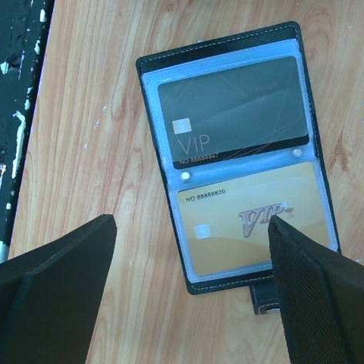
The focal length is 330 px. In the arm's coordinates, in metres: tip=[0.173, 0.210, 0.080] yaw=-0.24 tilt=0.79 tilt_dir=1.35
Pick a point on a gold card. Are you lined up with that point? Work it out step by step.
Gold card: pixel (254, 242)
Spot straight below the gripper: (193, 205)
Error right in the image ≈ 0.037 m
Error up in the image ≈ -0.023 m
Image right, in the arm's axes = (cos(yaw), sin(yaw)) = (cos(-0.24), sin(-0.24)) = (0.971, -0.238)
Image up, in the arm's axes = (-sin(yaw), cos(yaw)) = (0.238, 0.971)
Move = error right · image right + error up · image up = 0.037 · (0.971, -0.238) + (-0.023) · (0.238, 0.971) = (0.030, -0.031) m
Goal = tip + move = (0.173, 0.210) + (0.030, -0.031) = (0.203, 0.179) m
Distance to move = √(0.030² + (-0.031)²) = 0.043 m
Lined up (within 0.02 m)? 0.043 ≥ 0.02, so no
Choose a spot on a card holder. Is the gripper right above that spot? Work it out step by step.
Card holder: pixel (216, 51)
Spot straight below the gripper: (193, 205)
Error right in the image ≈ 0.014 m
Error up in the image ≈ 0.094 m
Image right, in the arm's axes = (cos(yaw), sin(yaw)) = (cos(-0.24), sin(-0.24)) = (0.971, -0.238)
Image up, in the arm's axes = (-sin(yaw), cos(yaw)) = (0.238, 0.971)
Move = error right · image right + error up · image up = 0.014 · (0.971, -0.238) + 0.094 · (0.238, 0.971) = (0.036, 0.088) m
Goal = tip + move = (0.173, 0.210) + (0.036, 0.088) = (0.209, 0.298) m
Distance to move = √(0.036² + 0.088²) = 0.095 m
Lined up (within 0.02 m)? 0.095 ≥ 0.02, so no
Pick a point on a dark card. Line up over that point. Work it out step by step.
Dark card: pixel (239, 106)
Spot straight below the gripper: (193, 205)
Error right in the image ≈ 0.028 m
Error up in the image ≈ 0.061 m
Image right, in the arm's axes = (cos(yaw), sin(yaw)) = (cos(-0.24), sin(-0.24)) = (0.971, -0.238)
Image up, in the arm's axes = (-sin(yaw), cos(yaw)) = (0.238, 0.971)
Move = error right · image right + error up · image up = 0.028 · (0.971, -0.238) + 0.061 · (0.238, 0.971) = (0.042, 0.053) m
Goal = tip + move = (0.173, 0.210) + (0.042, 0.053) = (0.215, 0.263) m
Distance to move = √(0.042² + 0.053²) = 0.068 m
Already lined up (within 0.02 m)? 0.068 ≥ 0.02, so no
